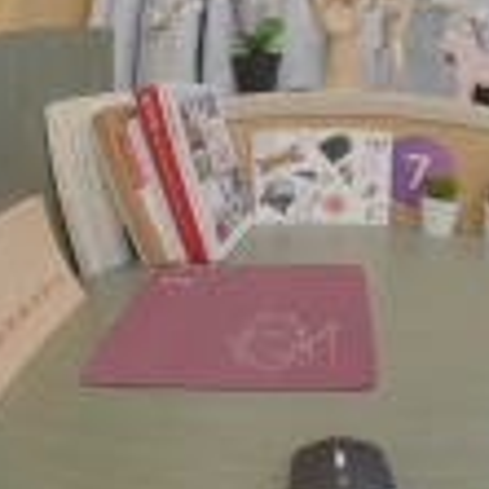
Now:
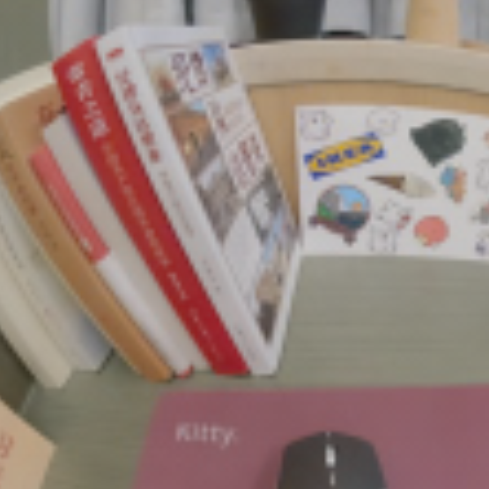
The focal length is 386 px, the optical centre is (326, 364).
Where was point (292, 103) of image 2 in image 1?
[252, 131]
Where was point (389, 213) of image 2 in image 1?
[307, 194]
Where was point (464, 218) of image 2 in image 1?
[355, 195]
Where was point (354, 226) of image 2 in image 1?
[286, 203]
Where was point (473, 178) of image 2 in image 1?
[359, 169]
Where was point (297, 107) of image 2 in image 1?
[254, 133]
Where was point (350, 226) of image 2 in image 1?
[283, 203]
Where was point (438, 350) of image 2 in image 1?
[320, 254]
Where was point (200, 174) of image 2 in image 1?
[194, 151]
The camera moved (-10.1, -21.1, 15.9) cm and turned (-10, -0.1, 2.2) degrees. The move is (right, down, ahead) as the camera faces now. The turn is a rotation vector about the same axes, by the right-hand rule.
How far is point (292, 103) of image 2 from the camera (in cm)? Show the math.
In image 1: (252, 131)
Lens distortion: too large to triangulate
Depth ≈ 27.9 cm
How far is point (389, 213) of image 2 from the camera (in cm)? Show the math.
In image 1: (307, 194)
Lens distortion: too large to triangulate
Depth ≈ 34.5 cm
